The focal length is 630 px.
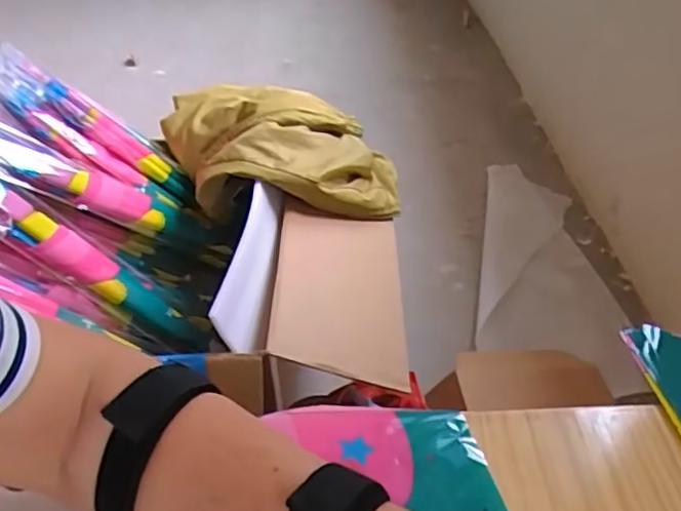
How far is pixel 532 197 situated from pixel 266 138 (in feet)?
2.31

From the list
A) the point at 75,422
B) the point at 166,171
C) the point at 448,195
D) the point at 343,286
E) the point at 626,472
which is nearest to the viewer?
the point at 75,422

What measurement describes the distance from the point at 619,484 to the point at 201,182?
0.75m

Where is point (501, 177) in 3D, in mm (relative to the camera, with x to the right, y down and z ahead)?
(423, -207, 1648)

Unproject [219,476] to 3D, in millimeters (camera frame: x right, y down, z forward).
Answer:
(-47, 87, 246)

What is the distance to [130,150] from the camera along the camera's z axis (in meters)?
1.04

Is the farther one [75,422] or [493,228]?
[493,228]

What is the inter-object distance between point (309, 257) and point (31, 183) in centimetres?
40.1

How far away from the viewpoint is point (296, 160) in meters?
1.00

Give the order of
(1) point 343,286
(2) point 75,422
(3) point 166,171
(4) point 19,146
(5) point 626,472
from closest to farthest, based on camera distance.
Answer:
(2) point 75,422
(5) point 626,472
(4) point 19,146
(1) point 343,286
(3) point 166,171

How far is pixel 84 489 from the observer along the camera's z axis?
0.885 ft

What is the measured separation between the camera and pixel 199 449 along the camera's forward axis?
25.3 cm

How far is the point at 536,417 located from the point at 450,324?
0.87 metres

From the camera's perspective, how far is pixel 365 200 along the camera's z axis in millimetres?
1034

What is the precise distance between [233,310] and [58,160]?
34.4 centimetres

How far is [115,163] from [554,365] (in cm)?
82.0

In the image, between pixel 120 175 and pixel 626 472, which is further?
pixel 120 175

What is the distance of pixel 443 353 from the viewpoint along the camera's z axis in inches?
53.21

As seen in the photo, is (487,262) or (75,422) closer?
(75,422)

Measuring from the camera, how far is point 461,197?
1.60 m

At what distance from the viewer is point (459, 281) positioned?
4.481 ft

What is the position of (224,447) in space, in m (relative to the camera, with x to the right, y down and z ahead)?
(-0.047, 0.078, 0.255)

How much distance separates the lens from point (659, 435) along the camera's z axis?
1.571 ft
